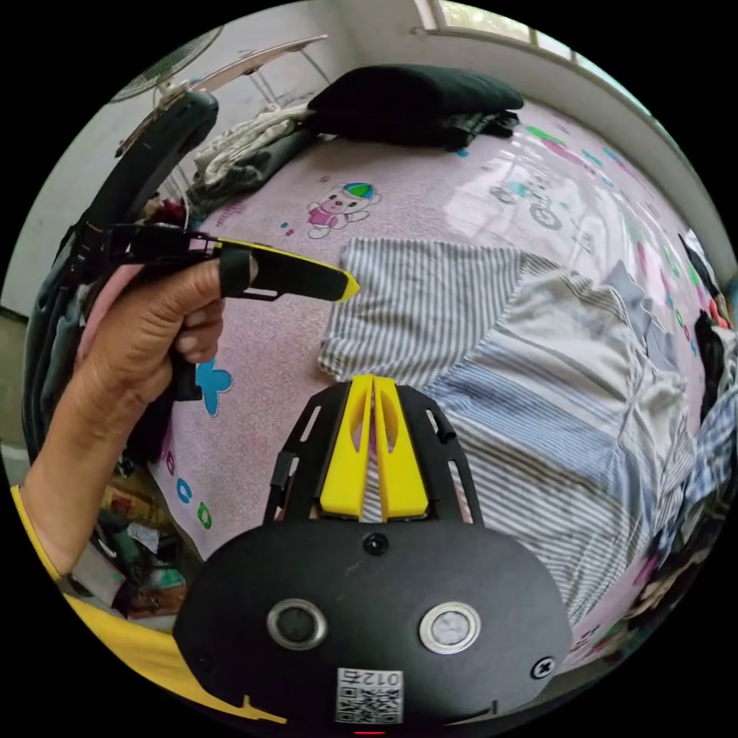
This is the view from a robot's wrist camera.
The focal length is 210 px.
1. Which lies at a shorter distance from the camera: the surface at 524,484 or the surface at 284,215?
The surface at 524,484.
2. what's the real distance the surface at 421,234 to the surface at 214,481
0.443 m.
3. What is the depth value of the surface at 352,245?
0.244 m.
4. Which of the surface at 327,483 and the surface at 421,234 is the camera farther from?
The surface at 421,234.
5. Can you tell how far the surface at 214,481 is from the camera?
0.244 m.
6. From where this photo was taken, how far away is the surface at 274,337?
0.254 m.
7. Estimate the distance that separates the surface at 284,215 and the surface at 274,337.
0.228 m.
